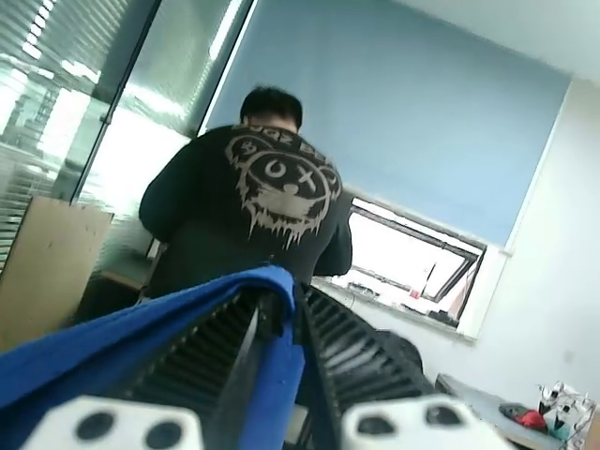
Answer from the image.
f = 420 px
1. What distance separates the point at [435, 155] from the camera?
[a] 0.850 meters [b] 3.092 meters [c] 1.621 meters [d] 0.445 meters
b
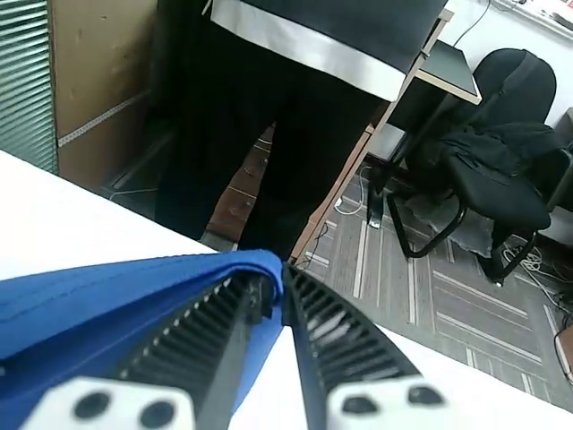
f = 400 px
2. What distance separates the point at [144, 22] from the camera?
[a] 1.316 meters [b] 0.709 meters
a
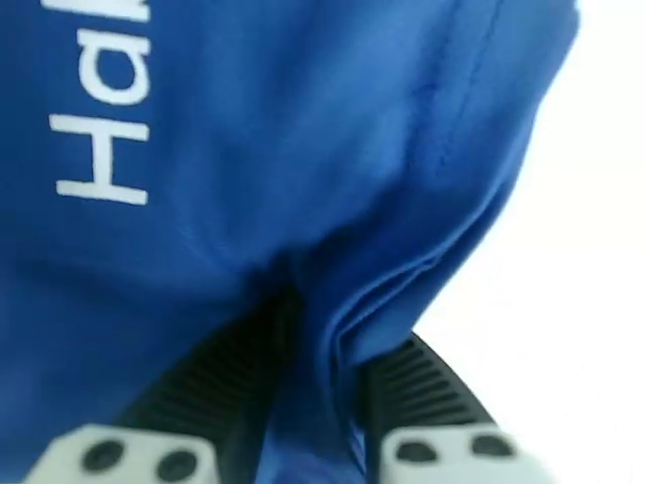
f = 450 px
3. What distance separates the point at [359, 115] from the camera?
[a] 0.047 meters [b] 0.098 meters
b
